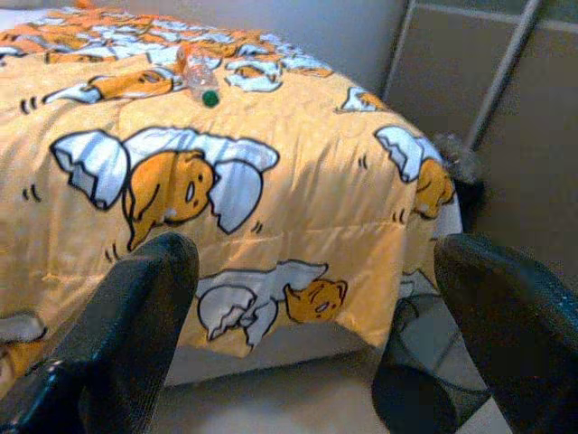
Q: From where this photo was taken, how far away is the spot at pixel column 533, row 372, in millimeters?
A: 68 mm
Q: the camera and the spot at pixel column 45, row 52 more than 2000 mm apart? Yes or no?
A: No
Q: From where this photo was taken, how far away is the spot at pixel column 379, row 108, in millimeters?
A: 733 mm
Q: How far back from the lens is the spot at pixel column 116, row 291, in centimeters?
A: 7 cm
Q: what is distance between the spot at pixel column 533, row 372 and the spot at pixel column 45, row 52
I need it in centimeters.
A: 89 cm
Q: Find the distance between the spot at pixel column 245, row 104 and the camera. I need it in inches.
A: 25 in
